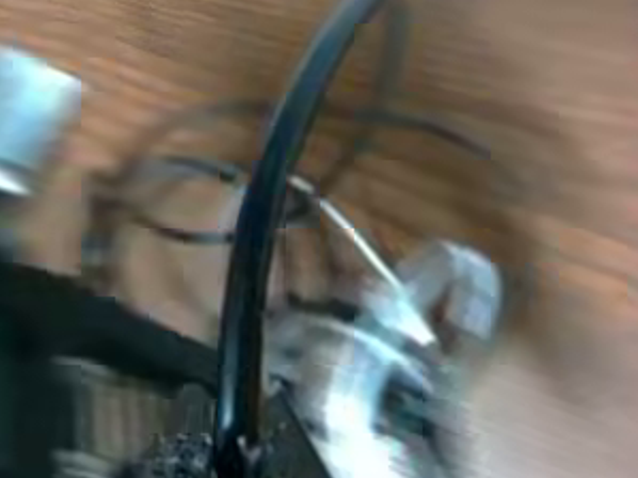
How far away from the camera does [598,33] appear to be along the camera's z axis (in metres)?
0.33

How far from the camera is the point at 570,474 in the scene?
0.999ft

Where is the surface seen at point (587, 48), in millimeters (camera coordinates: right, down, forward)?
(119, -86, 327)

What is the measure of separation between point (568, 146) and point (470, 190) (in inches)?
1.79

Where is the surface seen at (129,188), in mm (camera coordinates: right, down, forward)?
(-109, -28, 383)

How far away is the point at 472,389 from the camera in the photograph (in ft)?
1.05

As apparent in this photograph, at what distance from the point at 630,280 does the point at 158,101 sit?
0.823 ft

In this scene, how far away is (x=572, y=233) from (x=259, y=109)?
0.533 ft

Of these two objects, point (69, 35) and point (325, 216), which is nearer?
point (325, 216)

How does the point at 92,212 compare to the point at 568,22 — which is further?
the point at 92,212

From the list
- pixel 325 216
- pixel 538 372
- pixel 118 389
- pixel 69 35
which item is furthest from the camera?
pixel 69 35

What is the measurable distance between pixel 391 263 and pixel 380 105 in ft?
0.26

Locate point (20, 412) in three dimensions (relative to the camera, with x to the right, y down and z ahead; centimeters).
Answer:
(-6.3, 3.7, 13.9)

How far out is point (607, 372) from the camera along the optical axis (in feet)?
1.01

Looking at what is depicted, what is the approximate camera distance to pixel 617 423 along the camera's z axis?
303 millimetres

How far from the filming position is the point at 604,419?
30.4 cm

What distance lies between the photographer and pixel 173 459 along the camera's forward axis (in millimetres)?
71

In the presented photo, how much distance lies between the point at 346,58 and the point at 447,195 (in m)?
0.09

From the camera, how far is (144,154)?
384mm

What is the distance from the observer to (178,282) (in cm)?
36.6

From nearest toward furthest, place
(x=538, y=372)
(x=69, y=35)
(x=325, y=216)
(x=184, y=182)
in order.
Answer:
1. (x=538, y=372)
2. (x=325, y=216)
3. (x=184, y=182)
4. (x=69, y=35)

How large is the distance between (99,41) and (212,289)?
0.567 feet

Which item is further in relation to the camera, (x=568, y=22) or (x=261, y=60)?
(x=261, y=60)
